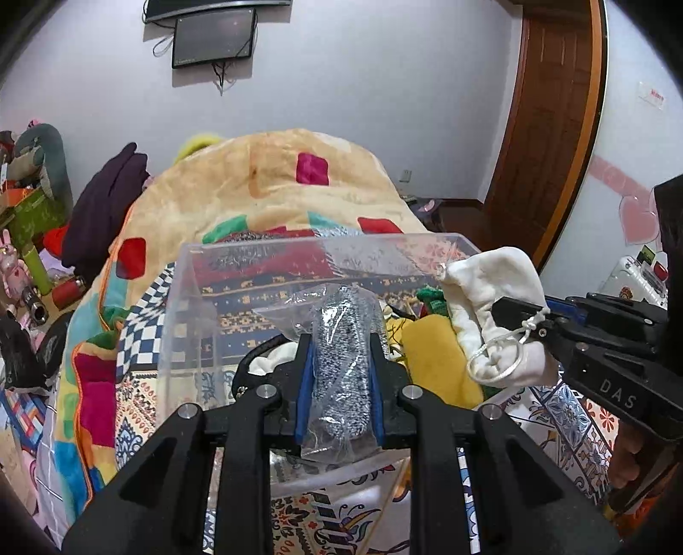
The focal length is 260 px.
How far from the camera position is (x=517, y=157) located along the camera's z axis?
1.58 metres

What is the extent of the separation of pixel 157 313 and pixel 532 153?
7.299 ft

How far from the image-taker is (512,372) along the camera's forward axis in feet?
0.34

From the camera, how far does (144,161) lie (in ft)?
1.93

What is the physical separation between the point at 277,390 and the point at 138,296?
0.45 metres

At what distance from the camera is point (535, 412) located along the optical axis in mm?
166

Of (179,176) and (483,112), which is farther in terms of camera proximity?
(483,112)

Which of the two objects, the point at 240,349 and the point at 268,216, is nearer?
the point at 240,349

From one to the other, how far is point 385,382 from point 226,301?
18.5 centimetres

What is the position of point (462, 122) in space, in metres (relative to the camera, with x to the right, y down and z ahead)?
(0.892, -1.128, 1.548)

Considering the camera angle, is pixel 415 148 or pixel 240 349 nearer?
pixel 240 349

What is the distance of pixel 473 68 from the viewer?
125.2 centimetres

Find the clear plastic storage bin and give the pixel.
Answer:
(184,299)

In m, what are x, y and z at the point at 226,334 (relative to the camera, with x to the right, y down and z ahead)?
(-0.096, 0.049, 0.199)

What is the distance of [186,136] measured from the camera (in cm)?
104.8

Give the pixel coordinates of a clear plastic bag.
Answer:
(342, 363)

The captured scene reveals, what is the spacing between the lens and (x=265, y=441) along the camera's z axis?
61mm

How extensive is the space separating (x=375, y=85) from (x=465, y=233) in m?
1.17

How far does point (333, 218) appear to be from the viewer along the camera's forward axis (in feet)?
1.67
